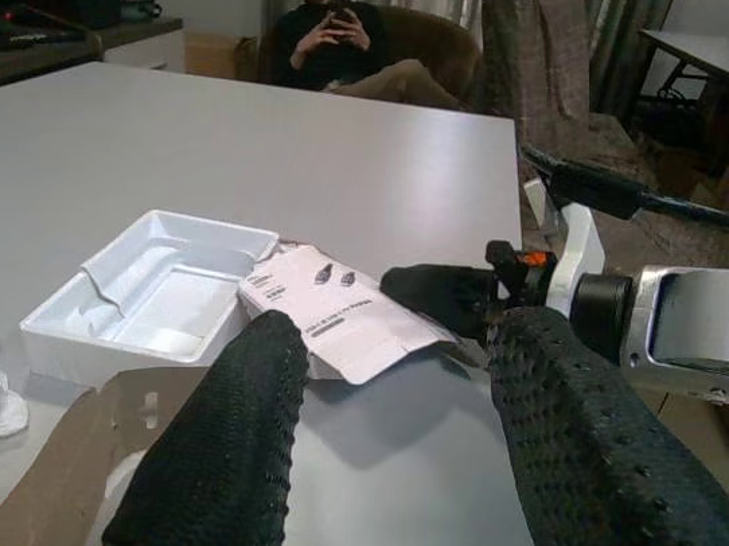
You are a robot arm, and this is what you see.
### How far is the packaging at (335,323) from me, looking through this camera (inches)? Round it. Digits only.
11

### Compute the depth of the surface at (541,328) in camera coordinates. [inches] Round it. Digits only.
3

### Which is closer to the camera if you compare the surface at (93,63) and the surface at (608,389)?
surface at (608,389)

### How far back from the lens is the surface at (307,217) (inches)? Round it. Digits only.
18

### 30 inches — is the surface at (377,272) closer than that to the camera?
yes

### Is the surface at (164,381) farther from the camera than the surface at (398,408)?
no

